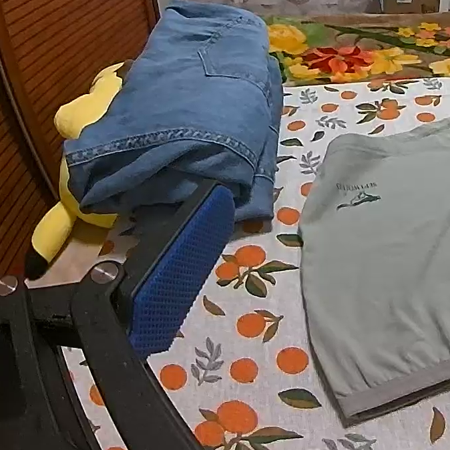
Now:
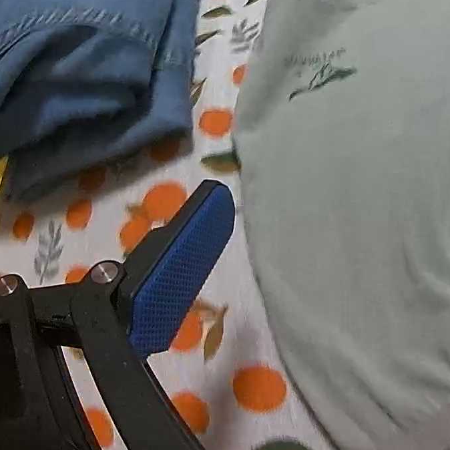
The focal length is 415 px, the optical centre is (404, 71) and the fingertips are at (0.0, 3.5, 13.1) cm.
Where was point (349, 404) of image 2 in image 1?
[344, 371]
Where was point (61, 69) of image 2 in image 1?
[197, 167]
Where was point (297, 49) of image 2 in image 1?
[345, 180]
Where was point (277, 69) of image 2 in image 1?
[331, 190]
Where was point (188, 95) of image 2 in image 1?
[271, 195]
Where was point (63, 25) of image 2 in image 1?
[203, 141]
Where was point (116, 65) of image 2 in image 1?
[233, 172]
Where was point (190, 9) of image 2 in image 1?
[274, 139]
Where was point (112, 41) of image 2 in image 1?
[233, 158]
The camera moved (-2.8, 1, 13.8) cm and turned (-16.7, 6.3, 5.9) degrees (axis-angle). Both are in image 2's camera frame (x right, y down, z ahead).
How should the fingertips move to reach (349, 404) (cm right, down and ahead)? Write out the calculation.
In image 1: (344, 371)
Lens distortion: too large to triangulate
Estimated depth ≈ 10.4 cm
Right of the camera ≈ -1.9 cm
Down from the camera ≈ 11.1 cm
From the fingertips = (right, down, depth) - fingertips = (-1.9, 11.1, 10.4) - (0.0, 3.5, 13.1) = (-1.9, 7.6, -2.7) cm
Between the fingers? no
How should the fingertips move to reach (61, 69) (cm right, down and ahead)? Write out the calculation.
In image 1: (197, 167)
Lens distortion: too large to triangulate
Estimated depth ≈ 14.2 cm
Right of the camera ≈ -15.8 cm
Down from the camera ≈ -0.1 cm
From the fingertips = (right, down, depth) - fingertips = (-15.8, -0.1, 14.2) - (0.0, 3.5, 13.1) = (-15.8, -3.6, 1.1) cm
Between the fingers? no
